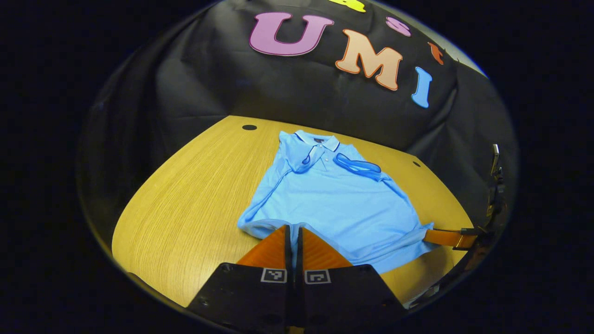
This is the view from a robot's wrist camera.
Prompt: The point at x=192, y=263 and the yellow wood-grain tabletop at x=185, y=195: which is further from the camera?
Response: the yellow wood-grain tabletop at x=185, y=195

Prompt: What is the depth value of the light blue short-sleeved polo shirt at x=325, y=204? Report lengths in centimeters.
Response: 25.8 cm

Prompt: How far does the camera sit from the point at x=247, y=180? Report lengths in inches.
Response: 10.5 in

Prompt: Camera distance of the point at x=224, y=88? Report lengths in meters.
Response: 0.462 m

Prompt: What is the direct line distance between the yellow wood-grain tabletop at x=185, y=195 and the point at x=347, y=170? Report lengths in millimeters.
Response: 367 mm

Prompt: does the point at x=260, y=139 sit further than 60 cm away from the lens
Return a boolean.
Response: false

